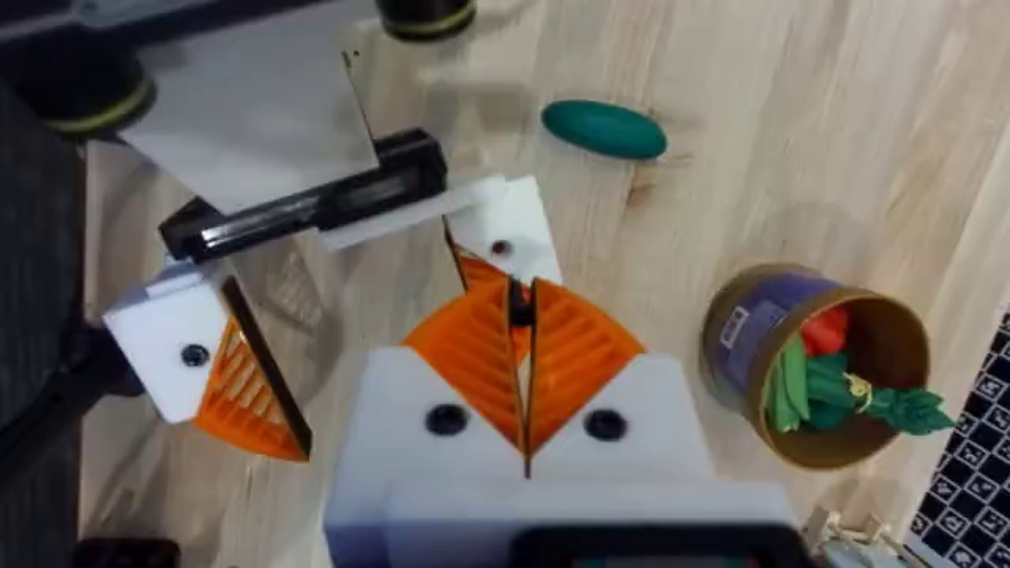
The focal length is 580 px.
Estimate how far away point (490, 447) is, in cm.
12.7
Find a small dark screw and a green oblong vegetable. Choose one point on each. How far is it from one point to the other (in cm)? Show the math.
Small dark screw: pixel (605, 420), depth: about 13.8 cm
Green oblong vegetable: pixel (602, 127), depth: about 38.6 cm
Gap across the image: about 14.0 cm
Depth gap = 38.6 - 13.8 = 24.8 cm
Total distance = sqrt(gap across the image^2 + depth gap^2) = sqrt(14.0^2 + 24.8^2) = 28.5 cm
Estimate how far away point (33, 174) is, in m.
1.076
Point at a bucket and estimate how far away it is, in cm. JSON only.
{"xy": [777, 294], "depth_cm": 42.0}
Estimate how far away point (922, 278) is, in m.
0.516
